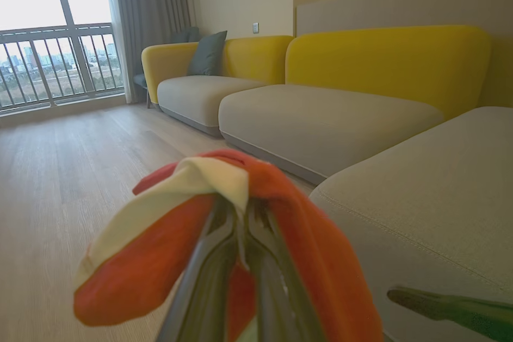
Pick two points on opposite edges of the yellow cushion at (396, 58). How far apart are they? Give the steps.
Physical size ≈ 108.0 cm
Opposite edges: (299, 37), (484, 78)
Size in pixels = √((484 - 299)² + (78 - 37)²) = 189 px
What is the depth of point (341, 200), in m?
0.576
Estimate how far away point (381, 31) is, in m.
1.376
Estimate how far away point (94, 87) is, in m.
3.389
